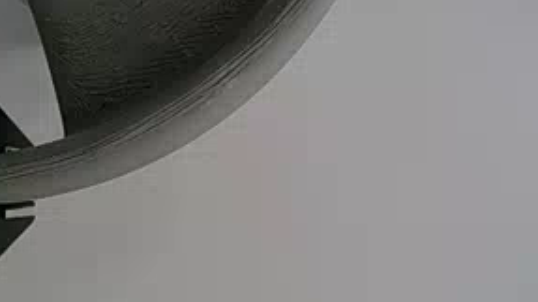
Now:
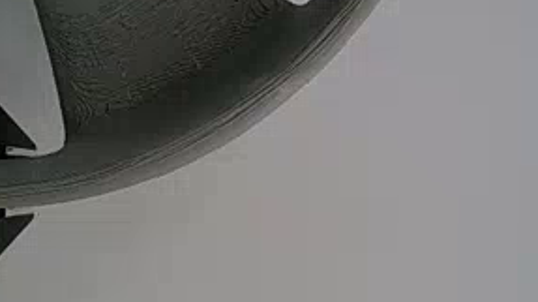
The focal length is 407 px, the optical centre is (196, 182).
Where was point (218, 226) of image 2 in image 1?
[171, 251]
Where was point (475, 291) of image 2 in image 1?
out of view
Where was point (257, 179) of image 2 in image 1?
[203, 214]
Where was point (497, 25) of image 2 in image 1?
[380, 104]
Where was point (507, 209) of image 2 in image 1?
[393, 241]
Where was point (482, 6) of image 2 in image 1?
[369, 90]
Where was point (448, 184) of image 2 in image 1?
[349, 221]
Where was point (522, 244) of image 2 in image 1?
[406, 269]
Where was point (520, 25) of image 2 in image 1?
[396, 105]
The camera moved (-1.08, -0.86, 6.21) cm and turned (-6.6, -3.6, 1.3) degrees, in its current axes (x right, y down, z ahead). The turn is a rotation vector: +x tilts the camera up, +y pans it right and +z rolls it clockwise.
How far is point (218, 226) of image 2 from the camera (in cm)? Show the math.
Match in image 1: (171, 251)
Lens distortion: small
With the camera's turn undone = (171, 251) rotated by (6.6, 3.6, -1.3) degrees = (198, 204)
Shift in y = 204 - 226 = -22 px
Pixels from centre = 204 - 182 = 22 px
Depth = (focal length × move down - pixels from centre × move ahead) / shift = (407 × (-0.86) - 22 × 6.21) / (-22) = (-350.02 - 136.62) / (-22) = -486.64 / (-22) = 22.1 cm
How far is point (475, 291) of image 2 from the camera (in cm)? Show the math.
Match in image 1: out of view, so can't triangulate
Depth ≈ 22.4 cm
